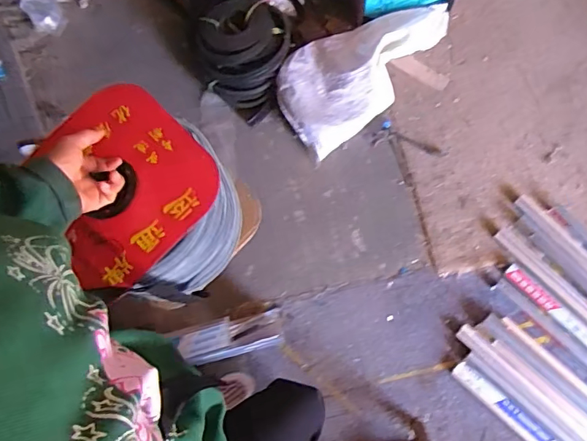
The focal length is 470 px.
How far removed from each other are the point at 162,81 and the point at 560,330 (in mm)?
1639

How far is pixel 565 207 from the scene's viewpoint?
5.023 ft

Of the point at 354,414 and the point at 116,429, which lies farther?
the point at 354,414

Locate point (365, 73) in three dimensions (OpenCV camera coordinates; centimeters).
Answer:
(25.0, -50.9, 161.6)

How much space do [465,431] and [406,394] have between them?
200 mm

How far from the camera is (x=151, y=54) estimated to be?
185.7 cm

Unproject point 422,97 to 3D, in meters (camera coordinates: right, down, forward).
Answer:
(0.483, -0.458, 1.728)

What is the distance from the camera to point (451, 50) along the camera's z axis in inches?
69.31

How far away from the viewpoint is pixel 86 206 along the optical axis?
62.1 cm

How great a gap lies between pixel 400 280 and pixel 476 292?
0.829 feet

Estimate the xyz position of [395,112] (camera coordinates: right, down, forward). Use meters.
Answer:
(0.379, -0.400, 1.712)

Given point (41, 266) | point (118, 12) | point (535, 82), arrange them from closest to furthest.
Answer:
point (41, 266), point (535, 82), point (118, 12)

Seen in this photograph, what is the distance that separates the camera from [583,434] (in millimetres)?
1345

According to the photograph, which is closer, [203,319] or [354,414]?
[354,414]

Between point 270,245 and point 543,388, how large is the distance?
3.198ft

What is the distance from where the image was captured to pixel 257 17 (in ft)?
5.607

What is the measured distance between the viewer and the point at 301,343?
1466 mm

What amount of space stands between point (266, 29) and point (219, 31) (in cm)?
16.0

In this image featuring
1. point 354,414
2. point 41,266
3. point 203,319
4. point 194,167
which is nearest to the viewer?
point 41,266

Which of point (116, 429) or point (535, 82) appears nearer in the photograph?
point (116, 429)

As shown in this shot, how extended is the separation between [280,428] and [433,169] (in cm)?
113.4

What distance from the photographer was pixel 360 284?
5.003 feet

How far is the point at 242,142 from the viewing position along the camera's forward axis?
68.70 inches
